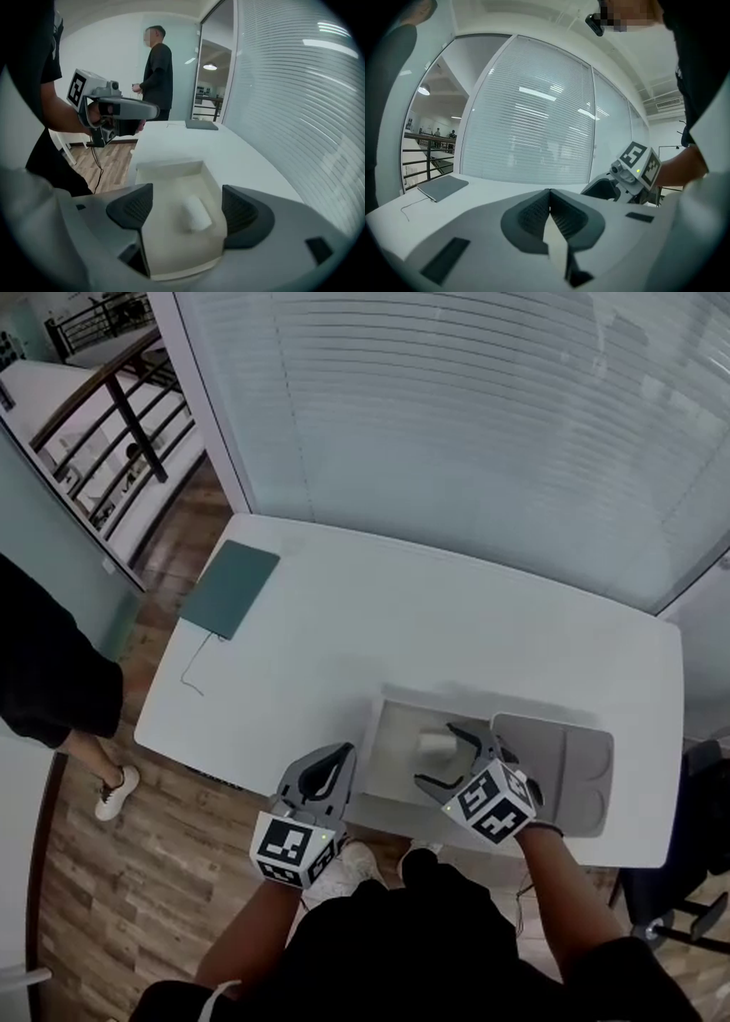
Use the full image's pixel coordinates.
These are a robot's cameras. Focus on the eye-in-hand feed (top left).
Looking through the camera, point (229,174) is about 24.9 cm away.
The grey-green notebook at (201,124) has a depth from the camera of 57.6 cm.
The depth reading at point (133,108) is 10.9 cm.
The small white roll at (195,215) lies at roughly 15.0 cm from the camera.
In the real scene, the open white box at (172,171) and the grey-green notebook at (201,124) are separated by 44.6 cm, point to point.
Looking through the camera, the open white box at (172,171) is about 20.5 cm away.
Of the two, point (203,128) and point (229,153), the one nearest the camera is point (229,153).
